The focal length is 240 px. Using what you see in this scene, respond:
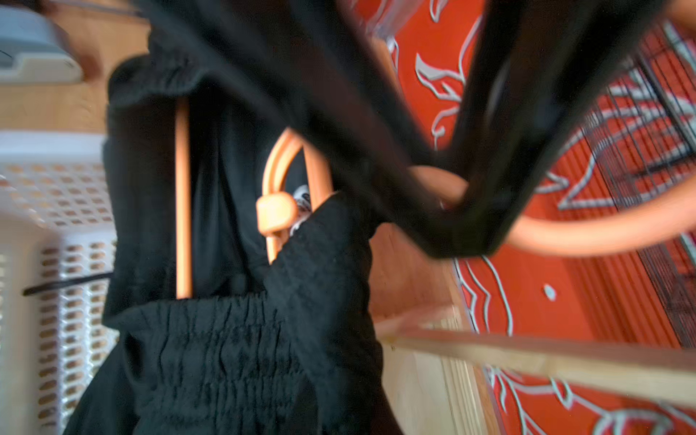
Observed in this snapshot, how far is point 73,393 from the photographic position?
206 mm

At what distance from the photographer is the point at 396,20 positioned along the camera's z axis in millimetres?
599

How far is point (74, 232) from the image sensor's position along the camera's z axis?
23.2 cm

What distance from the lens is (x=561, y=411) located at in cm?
38.5

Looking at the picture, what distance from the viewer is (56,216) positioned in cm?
21.4

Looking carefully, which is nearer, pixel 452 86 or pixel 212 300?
pixel 212 300

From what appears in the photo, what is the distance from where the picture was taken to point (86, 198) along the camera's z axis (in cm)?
21.1

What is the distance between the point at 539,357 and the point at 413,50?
61.3 cm

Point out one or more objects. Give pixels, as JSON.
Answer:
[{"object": "orange hanger", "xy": [564, 233]}]

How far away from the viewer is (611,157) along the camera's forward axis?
1.051 feet

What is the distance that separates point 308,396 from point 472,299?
52.6cm

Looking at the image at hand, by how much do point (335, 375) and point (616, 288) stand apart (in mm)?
471

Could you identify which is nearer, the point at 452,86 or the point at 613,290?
the point at 613,290

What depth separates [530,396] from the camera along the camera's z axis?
16.47 inches

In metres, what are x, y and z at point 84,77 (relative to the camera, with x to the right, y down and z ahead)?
(-0.297, -0.146, 0.280)

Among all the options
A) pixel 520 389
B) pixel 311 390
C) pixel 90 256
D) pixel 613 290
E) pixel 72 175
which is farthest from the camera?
pixel 520 389

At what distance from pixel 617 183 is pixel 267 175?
0.45 metres

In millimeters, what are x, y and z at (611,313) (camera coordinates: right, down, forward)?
(383, 133, 343)
